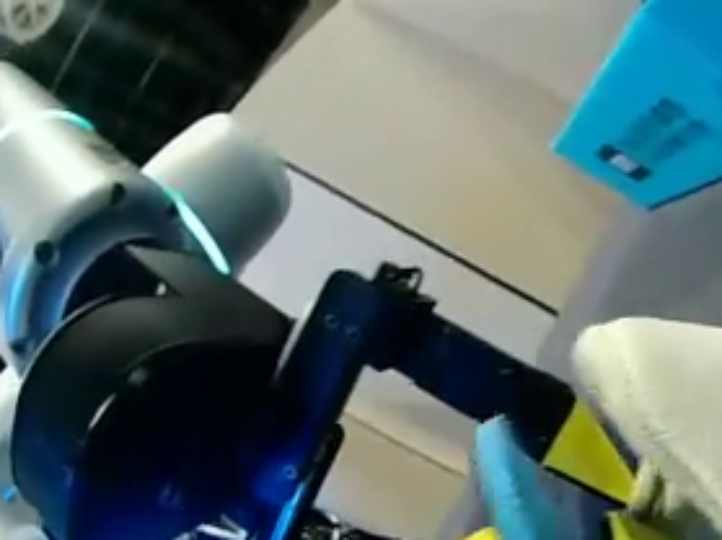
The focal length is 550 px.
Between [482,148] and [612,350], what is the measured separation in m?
1.707

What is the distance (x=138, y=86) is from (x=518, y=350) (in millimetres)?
4492

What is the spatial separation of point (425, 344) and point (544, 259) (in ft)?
5.053

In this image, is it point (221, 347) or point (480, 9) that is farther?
point (480, 9)

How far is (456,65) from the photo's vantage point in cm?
179.4

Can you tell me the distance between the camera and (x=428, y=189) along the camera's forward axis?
1.671 metres

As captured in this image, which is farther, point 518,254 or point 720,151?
point 518,254

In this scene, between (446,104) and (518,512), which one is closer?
(518,512)

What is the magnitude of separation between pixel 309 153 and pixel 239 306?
5.281 ft

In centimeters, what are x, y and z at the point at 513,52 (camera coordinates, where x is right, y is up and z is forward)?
(48.1, 76.7, 175.1)

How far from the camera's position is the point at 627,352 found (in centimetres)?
7.5

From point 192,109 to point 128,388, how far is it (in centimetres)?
565.6

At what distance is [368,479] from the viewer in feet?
6.163

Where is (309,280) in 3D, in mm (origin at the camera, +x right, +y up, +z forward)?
(-176, -32, 1831)

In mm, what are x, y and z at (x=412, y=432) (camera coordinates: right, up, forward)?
(164, -565, 1850)

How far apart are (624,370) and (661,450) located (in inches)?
0.56

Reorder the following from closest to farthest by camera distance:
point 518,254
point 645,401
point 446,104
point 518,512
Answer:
point 645,401, point 518,512, point 518,254, point 446,104

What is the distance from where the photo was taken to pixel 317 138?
1.741 m

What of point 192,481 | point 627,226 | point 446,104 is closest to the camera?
point 192,481

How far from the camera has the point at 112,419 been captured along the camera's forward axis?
104mm

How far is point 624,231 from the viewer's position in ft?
2.148

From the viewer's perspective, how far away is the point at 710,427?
0.061 meters

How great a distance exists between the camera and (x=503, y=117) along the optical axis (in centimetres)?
172.7
